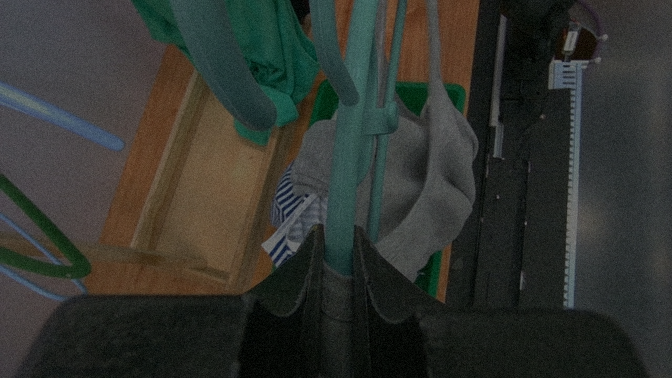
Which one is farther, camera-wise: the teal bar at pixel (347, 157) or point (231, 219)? point (231, 219)
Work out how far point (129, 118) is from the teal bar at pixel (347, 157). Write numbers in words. seven hundred ninety-seven millimetres
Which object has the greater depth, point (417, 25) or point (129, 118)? point (129, 118)
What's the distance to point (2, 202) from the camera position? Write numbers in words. five hundred fifty-four millimetres
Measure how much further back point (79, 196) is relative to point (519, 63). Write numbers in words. one hundred two millimetres
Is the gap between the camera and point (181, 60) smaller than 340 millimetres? no
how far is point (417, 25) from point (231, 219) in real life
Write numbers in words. five hundred twelve millimetres
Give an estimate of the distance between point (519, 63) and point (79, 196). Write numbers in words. eight hundred fifty-five millimetres
